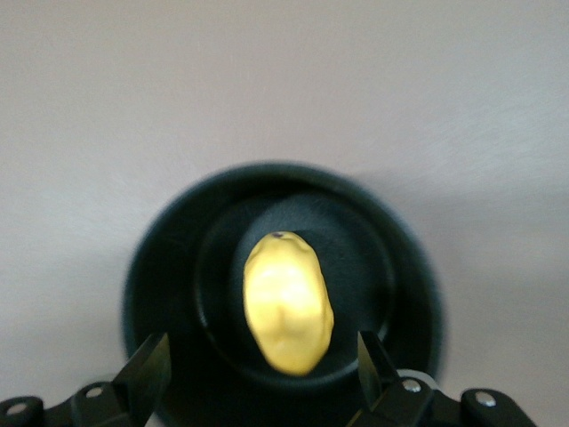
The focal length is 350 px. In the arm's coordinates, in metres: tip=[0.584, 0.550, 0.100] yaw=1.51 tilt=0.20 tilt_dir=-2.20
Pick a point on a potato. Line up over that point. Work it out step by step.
Potato: at (286, 302)
Going straight down, the gripper lands at: (277, 318)
Gap right in the picture ≈ 0.006 m
Gap up in the picture ≈ 0.009 m
Picture right, in the arm's axes = (cos(yaw), sin(yaw)) = (cos(1.51), sin(1.51)) = (0.061, 0.998)
Picture up, in the arm's axes = (-sin(yaw), cos(yaw)) = (-0.998, 0.061)
Move = gap right × picture right + gap up × picture up = 0.006 × (0.061, 0.998) + 0.009 × (-0.998, 0.061) = (-0.009, 0.007) m
Goal = tip + move = (0.584, 0.550) + (-0.009, 0.007) = (0.575, 0.557) m
Distance to move = √((-0.009)² + 0.007²) = 0.011 m
Lined up to begin with (within 0.02 m)? 0.011 < 0.02, so yes
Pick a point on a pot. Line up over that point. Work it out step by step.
Pot: at (160, 267)
Going straight down, the gripper lands at: (277, 318)
Gap right in the picture ≈ -0.071 m
Gap up in the picture ≈ 0.028 m
Picture right, in the arm's axes = (cos(yaw), sin(yaw)) = (cos(1.51), sin(1.51)) = (0.061, 0.998)
Picture up, in the arm's axes = (-sin(yaw), cos(yaw)) = (-0.998, 0.061)
Move = gap right × picture right + gap up × picture up = -0.071 × (0.061, 0.998) + 0.028 × (-0.998, 0.061) = (-0.032, -0.069) m
Goal = tip + move = (0.584, 0.550) + (-0.032, -0.069) = (0.552, 0.481) m
Distance to move = √((-0.032)² + (-0.069)²) = 0.076 m
Lined up to begin with (within 0.02 m)? 0.076 ≥ 0.02, so no
